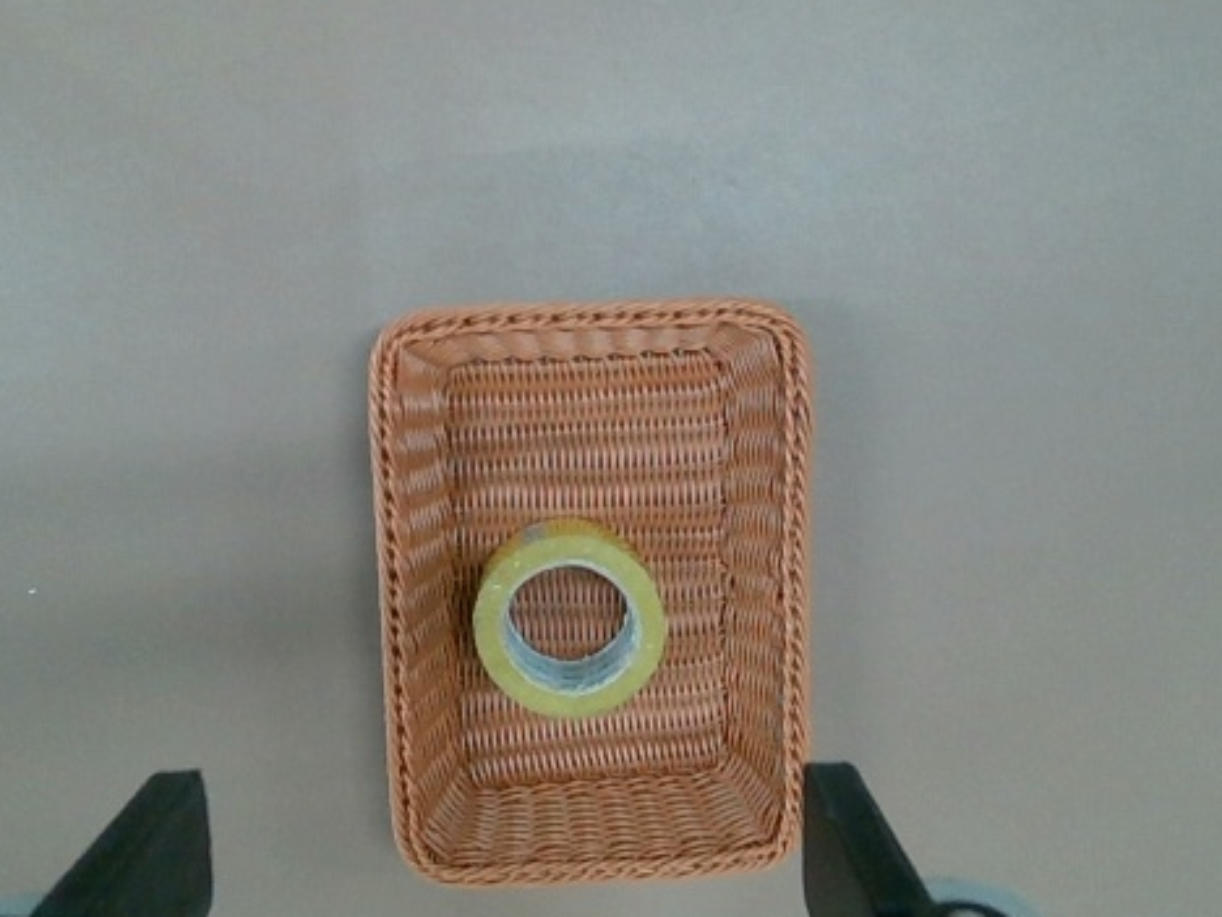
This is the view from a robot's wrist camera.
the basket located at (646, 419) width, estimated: 24.0 centimetres.
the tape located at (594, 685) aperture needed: 11.3 centimetres.
